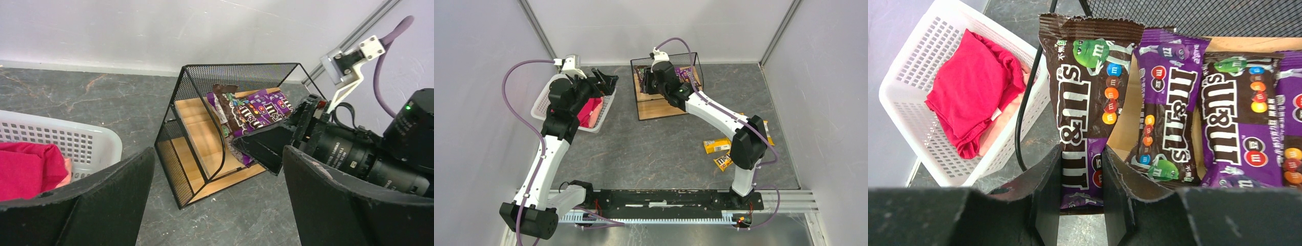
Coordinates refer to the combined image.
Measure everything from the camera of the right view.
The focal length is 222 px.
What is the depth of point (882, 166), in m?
0.526
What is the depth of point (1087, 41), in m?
0.130
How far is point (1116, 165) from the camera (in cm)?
10.2
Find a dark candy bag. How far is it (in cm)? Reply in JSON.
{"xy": [1088, 86], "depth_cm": 13.2}
